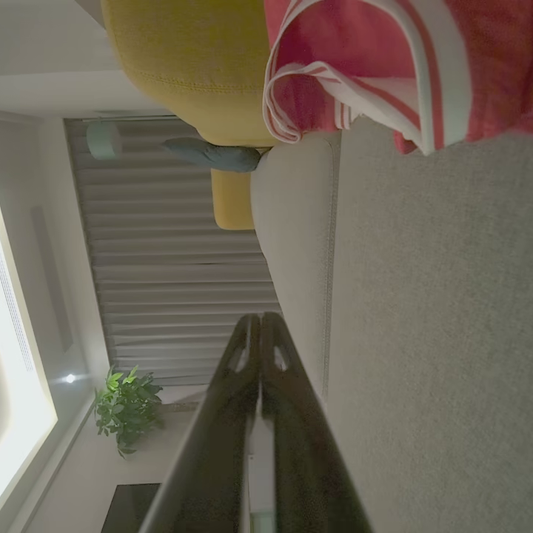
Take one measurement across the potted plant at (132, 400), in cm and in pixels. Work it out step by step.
True size ≈ 67.9 cm
Opposite edges: (98, 430), (152, 384)
Size in pixels = √((152 - 98)² + (430 - 384)²) = 71 px
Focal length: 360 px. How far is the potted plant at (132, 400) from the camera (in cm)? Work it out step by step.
Depth = focal length × true size / size in pixels = 360 × 67.9 / 71 = 344.3 cm
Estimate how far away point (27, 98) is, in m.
2.250
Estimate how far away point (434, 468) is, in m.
0.213
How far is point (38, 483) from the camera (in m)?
3.119
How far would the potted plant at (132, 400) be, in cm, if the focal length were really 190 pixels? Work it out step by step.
Depth = focal length × true size / size in pixels = 190 × 67.9 / 71 = 181.7 cm
